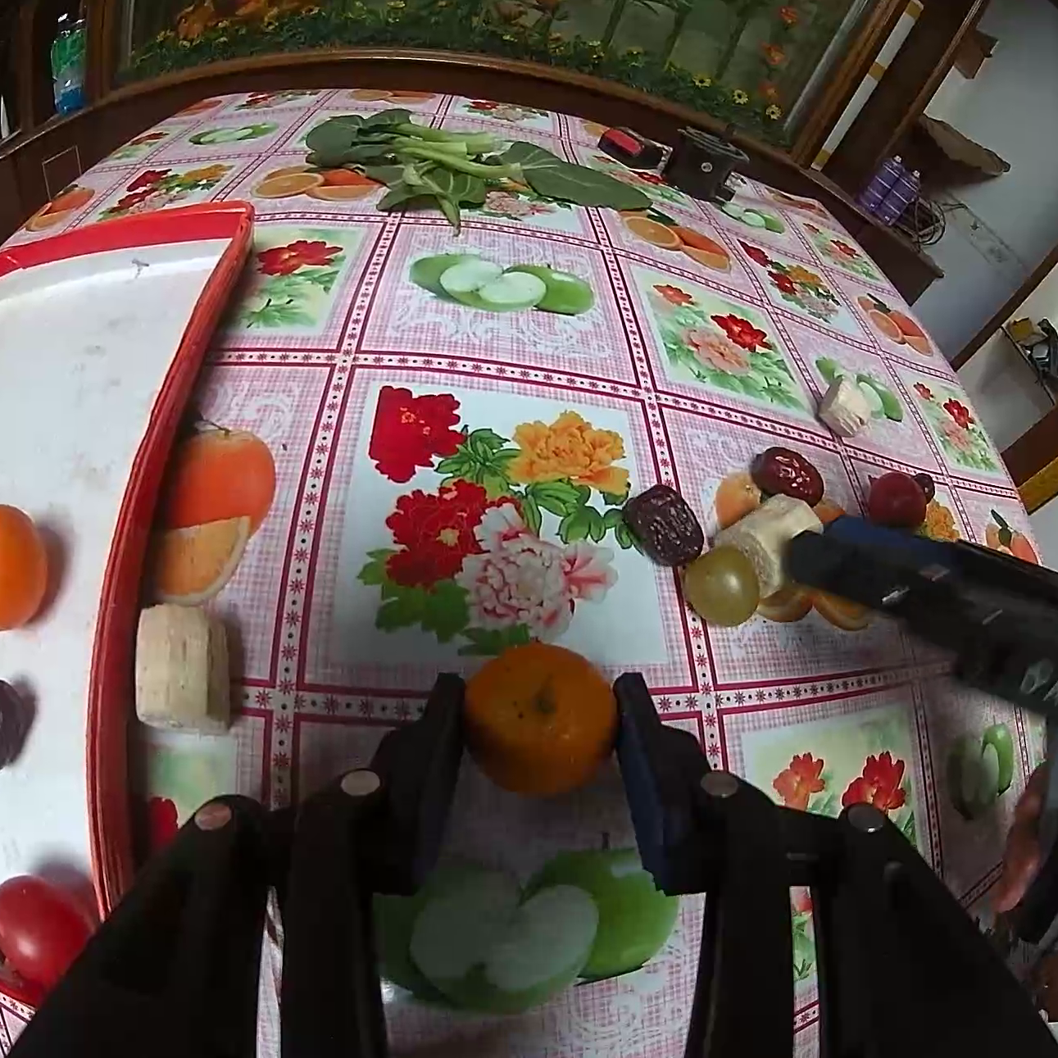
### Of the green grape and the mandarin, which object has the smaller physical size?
green grape

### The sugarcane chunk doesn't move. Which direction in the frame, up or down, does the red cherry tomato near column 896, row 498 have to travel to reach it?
down

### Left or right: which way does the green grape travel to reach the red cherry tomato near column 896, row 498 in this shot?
right

